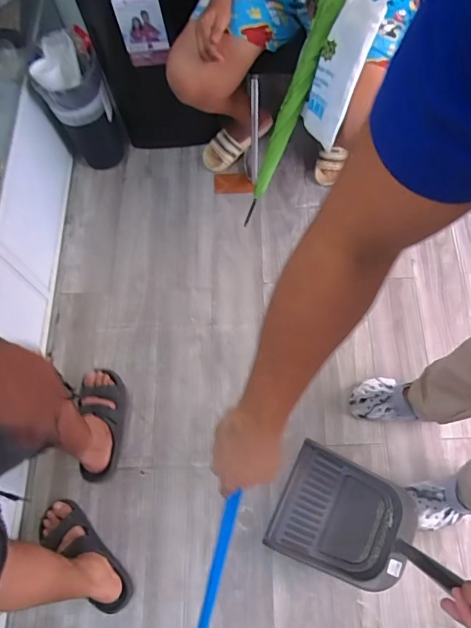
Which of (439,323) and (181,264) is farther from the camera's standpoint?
(181,264)

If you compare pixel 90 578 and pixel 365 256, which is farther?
pixel 90 578

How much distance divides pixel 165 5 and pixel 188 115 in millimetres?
300

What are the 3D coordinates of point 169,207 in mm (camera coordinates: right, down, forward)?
(-202, -334, 1470)

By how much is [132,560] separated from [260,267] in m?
0.851

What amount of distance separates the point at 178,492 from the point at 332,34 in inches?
43.24

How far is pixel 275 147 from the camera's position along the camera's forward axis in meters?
1.150

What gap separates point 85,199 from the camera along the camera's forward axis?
1.453 meters

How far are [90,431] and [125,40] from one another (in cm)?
96.8

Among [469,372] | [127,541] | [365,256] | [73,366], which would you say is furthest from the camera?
[73,366]

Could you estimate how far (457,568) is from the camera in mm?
946

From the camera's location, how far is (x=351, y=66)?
0.955 meters

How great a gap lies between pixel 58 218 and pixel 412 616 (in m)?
1.404

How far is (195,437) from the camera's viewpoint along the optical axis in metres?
1.152

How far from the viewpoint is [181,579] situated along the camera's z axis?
1.006 meters

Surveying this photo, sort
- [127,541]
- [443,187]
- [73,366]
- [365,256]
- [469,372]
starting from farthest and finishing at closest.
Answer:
[73,366] → [127,541] → [469,372] → [365,256] → [443,187]

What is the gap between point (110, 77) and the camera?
51.29 inches

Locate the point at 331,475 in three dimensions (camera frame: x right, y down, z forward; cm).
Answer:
(23.7, 39.5, 104.1)

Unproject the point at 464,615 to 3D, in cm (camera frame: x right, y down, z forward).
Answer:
(24.7, 32.5, 44.0)

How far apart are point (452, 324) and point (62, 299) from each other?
3.701 ft

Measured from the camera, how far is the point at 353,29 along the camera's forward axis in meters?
0.956

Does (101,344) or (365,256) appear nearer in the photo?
(365,256)

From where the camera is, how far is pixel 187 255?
1.392 meters
